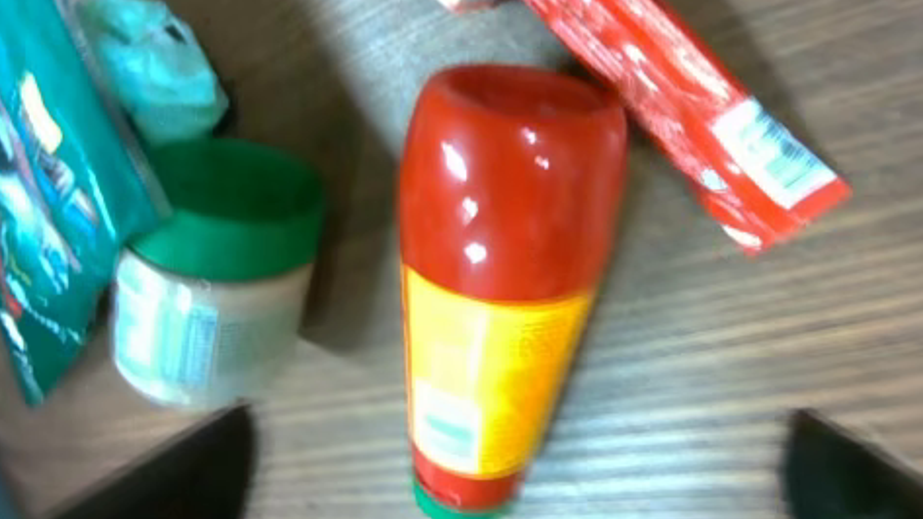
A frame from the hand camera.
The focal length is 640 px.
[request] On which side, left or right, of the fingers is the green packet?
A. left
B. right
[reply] A.
